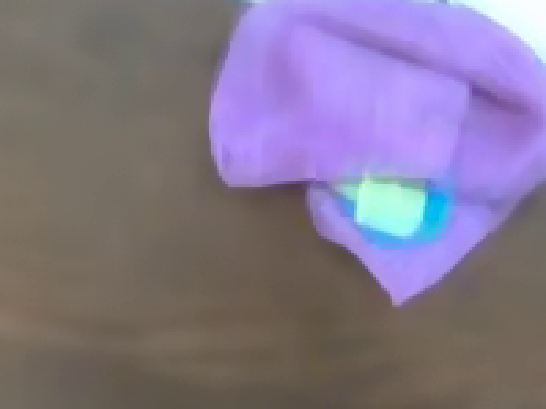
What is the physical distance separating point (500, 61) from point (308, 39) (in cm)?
11.8

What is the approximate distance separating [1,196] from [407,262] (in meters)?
0.243

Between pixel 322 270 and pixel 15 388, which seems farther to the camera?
pixel 322 270

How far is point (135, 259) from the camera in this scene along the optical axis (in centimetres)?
50.0

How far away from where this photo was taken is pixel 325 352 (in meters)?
0.498

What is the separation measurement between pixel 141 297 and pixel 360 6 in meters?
0.257

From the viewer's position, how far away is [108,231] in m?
0.506

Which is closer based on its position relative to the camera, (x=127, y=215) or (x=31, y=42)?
(x=127, y=215)

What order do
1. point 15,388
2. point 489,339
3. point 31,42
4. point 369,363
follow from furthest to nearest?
point 31,42, point 489,339, point 369,363, point 15,388

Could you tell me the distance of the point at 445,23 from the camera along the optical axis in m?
0.599

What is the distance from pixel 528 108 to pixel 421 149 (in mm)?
81

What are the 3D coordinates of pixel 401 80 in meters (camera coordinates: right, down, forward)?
(0.076, -0.075, 0.556)

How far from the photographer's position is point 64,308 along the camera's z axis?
1.518ft

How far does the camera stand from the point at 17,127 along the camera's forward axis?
1.769 ft

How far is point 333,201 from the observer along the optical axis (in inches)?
21.93

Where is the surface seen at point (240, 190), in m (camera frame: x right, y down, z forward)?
(-0.022, -0.009, 0.561)

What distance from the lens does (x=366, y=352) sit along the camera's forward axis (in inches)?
19.97

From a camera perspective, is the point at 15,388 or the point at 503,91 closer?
the point at 15,388

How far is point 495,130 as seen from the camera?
565 mm

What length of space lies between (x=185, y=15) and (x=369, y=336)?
0.952 feet

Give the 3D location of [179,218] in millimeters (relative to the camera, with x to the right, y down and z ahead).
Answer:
(-57, 8, 532)

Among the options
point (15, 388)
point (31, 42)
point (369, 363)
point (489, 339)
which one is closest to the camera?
point (15, 388)

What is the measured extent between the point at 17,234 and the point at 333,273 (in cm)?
18.6
